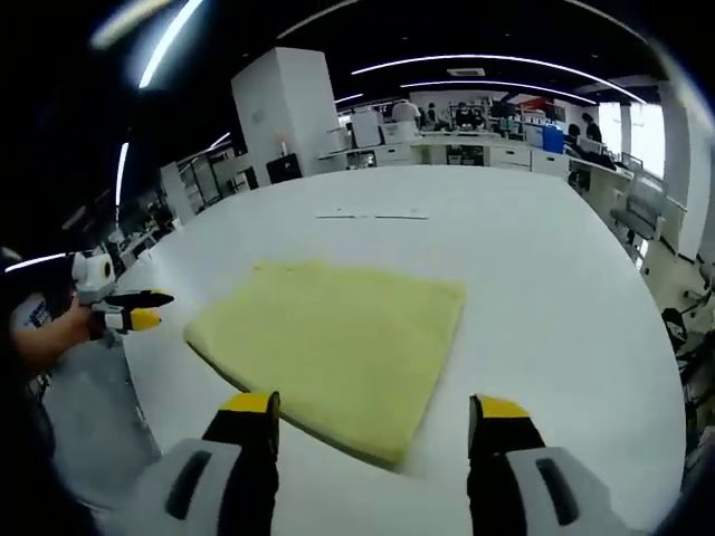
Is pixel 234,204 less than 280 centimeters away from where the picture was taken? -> yes
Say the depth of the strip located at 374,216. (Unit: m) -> I'd estimate 0.512 meters.
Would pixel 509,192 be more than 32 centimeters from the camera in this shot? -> yes
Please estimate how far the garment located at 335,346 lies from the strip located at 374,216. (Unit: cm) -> About 35.1 centimeters, straight-line.
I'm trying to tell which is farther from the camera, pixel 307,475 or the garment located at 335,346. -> I think the garment located at 335,346.
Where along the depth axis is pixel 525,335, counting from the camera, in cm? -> Close to 20.5 centimeters.
